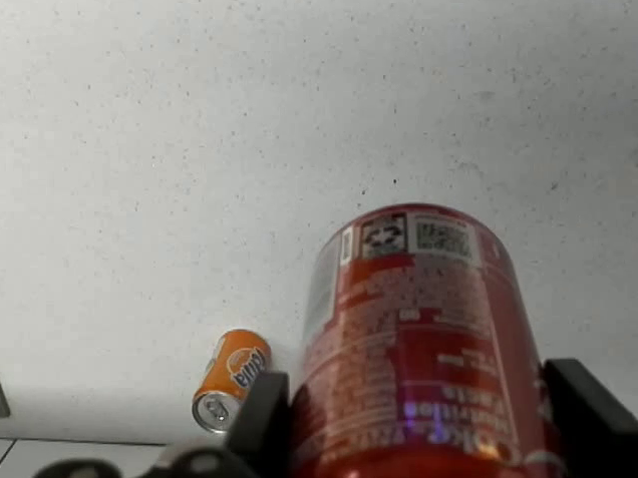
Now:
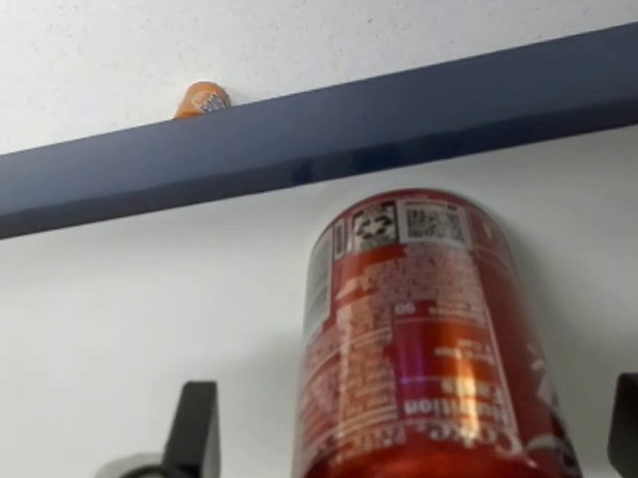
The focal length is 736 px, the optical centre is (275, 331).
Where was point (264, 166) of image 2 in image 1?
out of view
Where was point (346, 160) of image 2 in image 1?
out of view
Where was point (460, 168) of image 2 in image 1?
out of view
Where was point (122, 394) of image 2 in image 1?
out of view
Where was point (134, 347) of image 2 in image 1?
out of view
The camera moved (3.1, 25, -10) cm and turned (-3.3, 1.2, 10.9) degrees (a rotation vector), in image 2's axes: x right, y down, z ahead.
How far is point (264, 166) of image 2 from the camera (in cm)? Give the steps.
Same point in image 1: out of view, so can't triangulate
Depth: about 21.0 cm
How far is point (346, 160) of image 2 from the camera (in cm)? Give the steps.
Same point in image 1: out of view, so can't triangulate
Depth: about 20.2 cm
